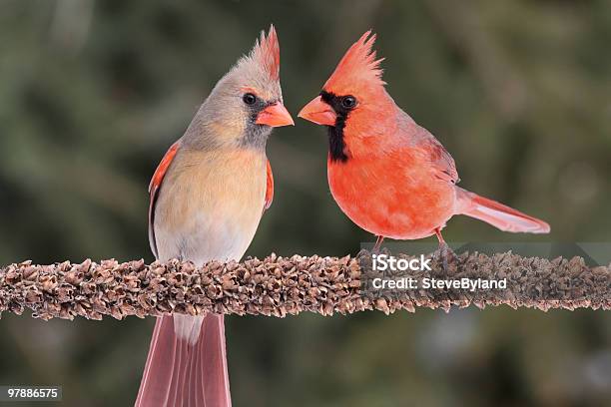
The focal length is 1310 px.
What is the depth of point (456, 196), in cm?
76.3
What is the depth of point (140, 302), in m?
0.69
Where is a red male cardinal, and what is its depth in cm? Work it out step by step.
Pixel: (392, 161)
Opposite edges: (322, 87), (530, 232)
Apparent span = √((530 − 322)² + (232 − 87)²) = 254 px
True span ≈ 14.5 cm
Distance = focal length × true span ÷ apparent span = 1310 × 14.5 ÷ 254 = 74.8 cm
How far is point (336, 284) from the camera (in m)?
0.72
